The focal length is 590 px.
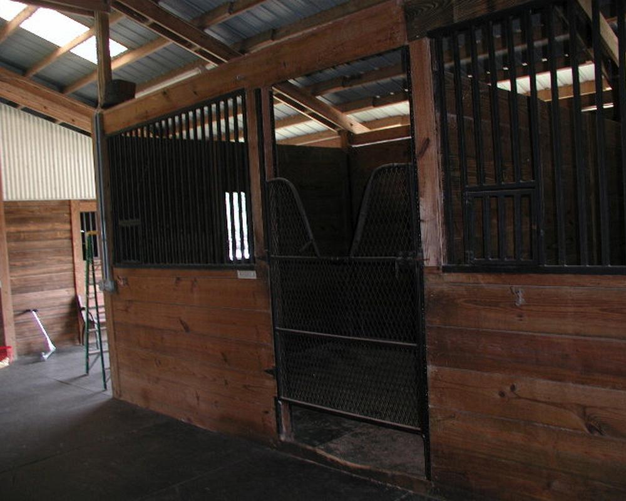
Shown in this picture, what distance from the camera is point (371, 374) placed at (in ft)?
11.3

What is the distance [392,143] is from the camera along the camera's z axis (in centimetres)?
457

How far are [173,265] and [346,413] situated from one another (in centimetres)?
142

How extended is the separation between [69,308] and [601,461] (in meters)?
6.19

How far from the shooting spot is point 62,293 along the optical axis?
6.76 metres

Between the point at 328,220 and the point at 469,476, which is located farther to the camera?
the point at 328,220

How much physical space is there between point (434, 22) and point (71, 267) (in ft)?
19.1

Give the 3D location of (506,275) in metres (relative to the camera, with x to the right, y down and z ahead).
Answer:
(0.66, 0.08, 2.01)

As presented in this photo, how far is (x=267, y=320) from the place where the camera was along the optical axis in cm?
291

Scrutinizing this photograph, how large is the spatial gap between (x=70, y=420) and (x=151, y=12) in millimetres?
3010

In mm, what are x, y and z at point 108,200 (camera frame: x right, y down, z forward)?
(-1375, -339, 3961)

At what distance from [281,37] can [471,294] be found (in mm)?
3394

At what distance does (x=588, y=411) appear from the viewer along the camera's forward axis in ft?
6.12

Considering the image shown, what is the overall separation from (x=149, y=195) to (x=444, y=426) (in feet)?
7.36

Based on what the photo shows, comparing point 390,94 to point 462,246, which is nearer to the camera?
point 462,246

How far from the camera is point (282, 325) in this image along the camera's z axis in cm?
288

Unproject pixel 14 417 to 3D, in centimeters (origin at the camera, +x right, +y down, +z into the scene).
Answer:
(-198, 111, 391)

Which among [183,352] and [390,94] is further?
[390,94]

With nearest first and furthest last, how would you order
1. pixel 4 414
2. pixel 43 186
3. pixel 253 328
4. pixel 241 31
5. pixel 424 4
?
pixel 424 4, pixel 253 328, pixel 4 414, pixel 241 31, pixel 43 186

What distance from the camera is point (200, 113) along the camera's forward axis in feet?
10.4

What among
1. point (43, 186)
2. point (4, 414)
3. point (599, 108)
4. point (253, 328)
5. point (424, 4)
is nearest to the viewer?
point (599, 108)

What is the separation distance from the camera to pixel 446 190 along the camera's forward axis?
2.16 m

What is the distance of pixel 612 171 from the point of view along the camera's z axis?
12.0 ft
